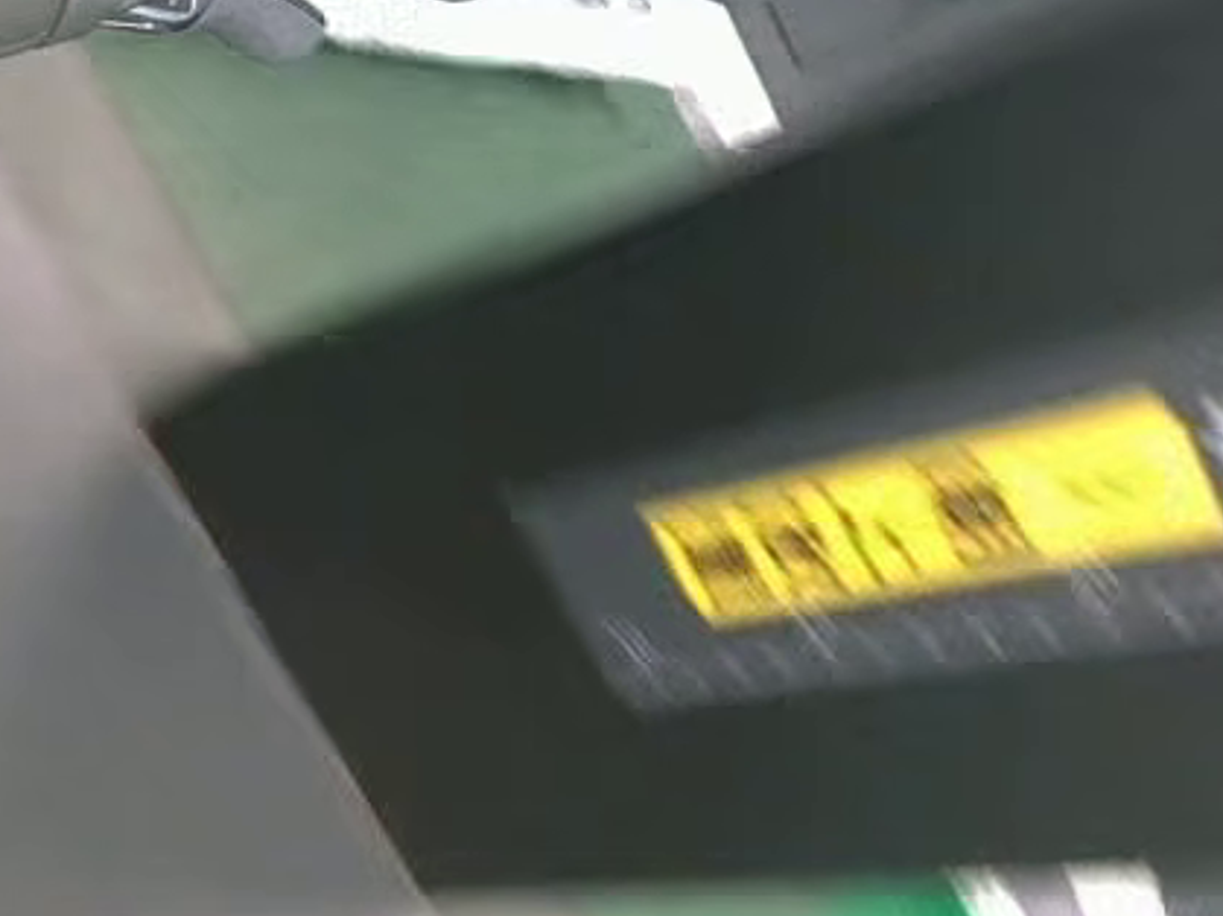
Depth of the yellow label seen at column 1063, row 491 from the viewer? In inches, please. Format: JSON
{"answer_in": 6.9}

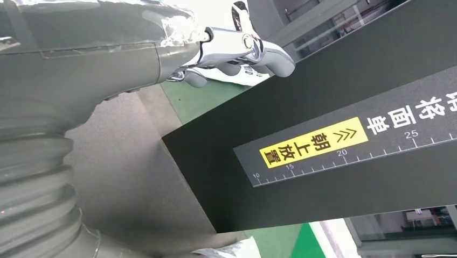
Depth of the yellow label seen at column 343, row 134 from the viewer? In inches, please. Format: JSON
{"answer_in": 6.6}

